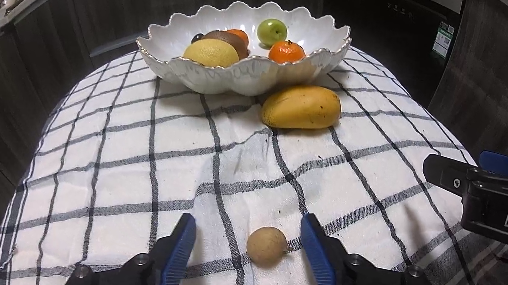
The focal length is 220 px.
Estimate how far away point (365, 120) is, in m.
0.212
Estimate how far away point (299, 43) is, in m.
0.314
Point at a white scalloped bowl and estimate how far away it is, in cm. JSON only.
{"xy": [242, 77], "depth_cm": 17.7}
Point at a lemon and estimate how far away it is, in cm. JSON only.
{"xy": [210, 53], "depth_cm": 18.9}
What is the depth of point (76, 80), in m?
0.693
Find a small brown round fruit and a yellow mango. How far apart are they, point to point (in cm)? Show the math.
Small brown round fruit: pixel (267, 245), depth ≈ 11.1 cm
Yellow mango: pixel (301, 107), depth ≈ 18.0 cm
Offset across the image ≈ 9.9 cm
Depth offset = 18.0 - 11.1 = 6.9 cm
Total distance = √(offset across the image² + depth offset²) = √(9.9² + 6.9²) = 12.1 cm
